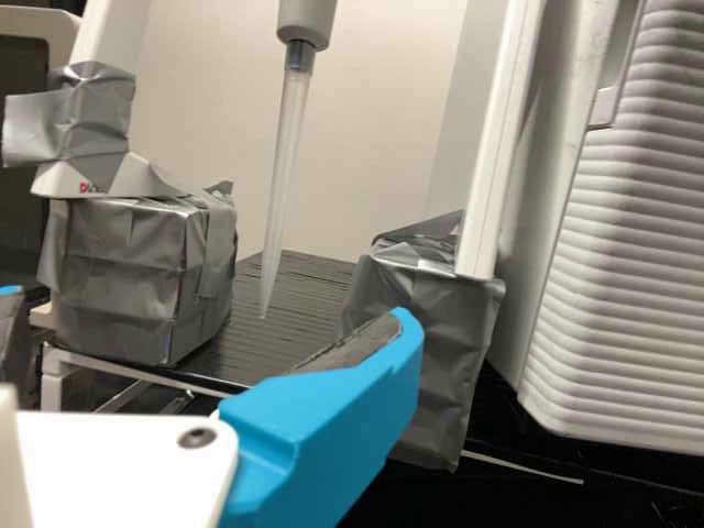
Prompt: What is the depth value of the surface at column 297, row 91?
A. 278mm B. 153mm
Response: A.

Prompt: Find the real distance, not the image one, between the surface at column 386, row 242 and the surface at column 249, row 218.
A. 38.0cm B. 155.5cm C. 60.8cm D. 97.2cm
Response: C.

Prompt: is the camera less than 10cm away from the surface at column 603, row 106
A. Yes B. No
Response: B.

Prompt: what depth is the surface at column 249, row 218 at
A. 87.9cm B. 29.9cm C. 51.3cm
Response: A.

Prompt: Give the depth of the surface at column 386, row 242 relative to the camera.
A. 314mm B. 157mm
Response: A.

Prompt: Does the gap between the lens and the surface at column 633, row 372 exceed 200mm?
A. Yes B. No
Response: A.

